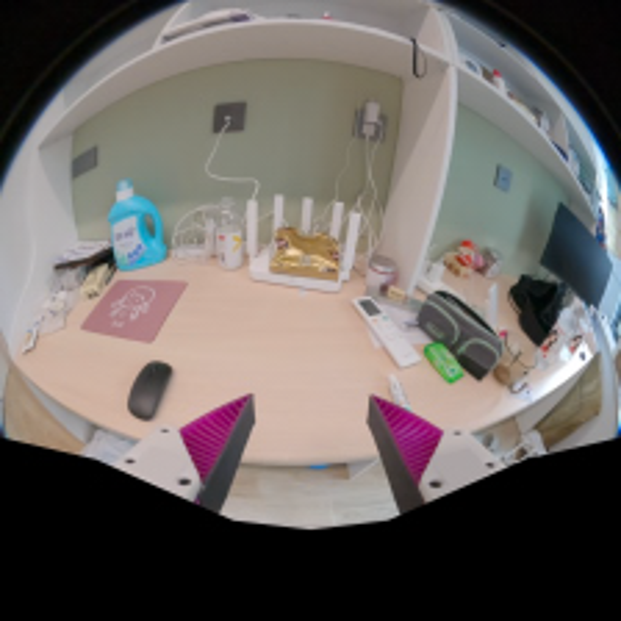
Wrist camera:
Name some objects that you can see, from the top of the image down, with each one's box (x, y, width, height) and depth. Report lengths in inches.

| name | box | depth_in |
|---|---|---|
| blue detergent bottle | [108, 180, 58, 92] | 21.4 |
| white wifi router | [247, 194, 113, 97] | 23.0 |
| clear plastic bottle | [216, 197, 28, 72] | 21.2 |
| gold foil package | [269, 227, 72, 53] | 20.6 |
| glass jar | [366, 255, 33, 42] | 21.8 |
| pink mouse pad | [80, 280, 106, 64] | 17.7 |
| dark gray pencil case | [419, 291, 83, 89] | 16.0 |
| white remote control | [352, 297, 69, 69] | 18.6 |
| green packet | [424, 344, 39, 39] | 15.9 |
| black computer mouse | [128, 360, 44, 61] | 11.7 |

